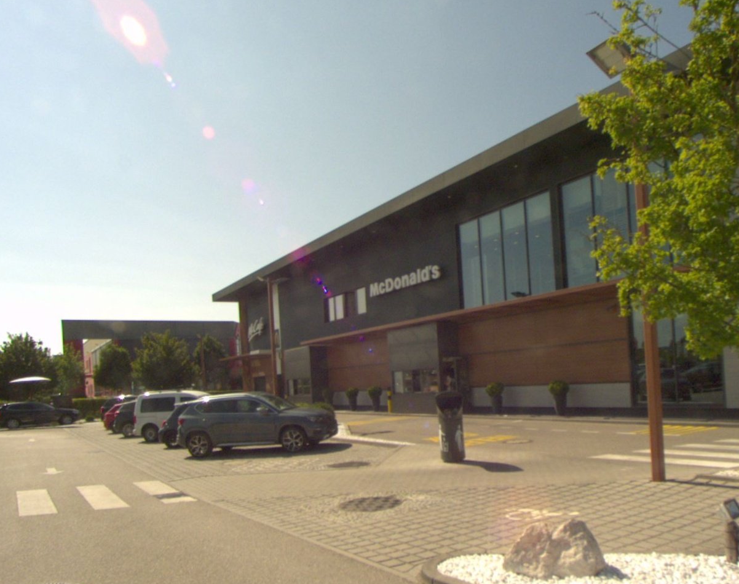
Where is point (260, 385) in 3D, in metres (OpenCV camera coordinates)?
(-8.27, 7.22, 42.83)

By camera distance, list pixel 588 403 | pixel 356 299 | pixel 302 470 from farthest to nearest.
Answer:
pixel 356 299 → pixel 588 403 → pixel 302 470

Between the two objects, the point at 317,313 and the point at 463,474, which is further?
the point at 317,313

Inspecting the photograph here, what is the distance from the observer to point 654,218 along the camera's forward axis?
4270 millimetres

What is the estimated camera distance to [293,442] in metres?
14.0

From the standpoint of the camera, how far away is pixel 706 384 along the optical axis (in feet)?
11.7

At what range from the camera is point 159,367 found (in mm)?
44923

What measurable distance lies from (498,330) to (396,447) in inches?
337

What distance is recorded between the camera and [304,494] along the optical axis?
29.6 ft

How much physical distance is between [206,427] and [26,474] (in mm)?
4553

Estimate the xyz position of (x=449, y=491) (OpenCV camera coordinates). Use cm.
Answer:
(127, 310, 832)

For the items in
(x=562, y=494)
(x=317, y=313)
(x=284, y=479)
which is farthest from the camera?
(x=317, y=313)

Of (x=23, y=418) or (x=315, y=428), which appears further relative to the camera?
(x=23, y=418)

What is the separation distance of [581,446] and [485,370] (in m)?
9.73

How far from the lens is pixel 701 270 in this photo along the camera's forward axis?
12.0ft

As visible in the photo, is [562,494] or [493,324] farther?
[493,324]

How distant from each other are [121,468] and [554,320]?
14.2 meters

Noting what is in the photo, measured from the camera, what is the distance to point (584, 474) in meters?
8.72

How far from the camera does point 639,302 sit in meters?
3.95

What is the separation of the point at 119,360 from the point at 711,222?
7630 cm

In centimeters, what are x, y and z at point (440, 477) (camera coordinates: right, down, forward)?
(126, 325, 941)

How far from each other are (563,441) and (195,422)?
954 cm

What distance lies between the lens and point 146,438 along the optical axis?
2023cm
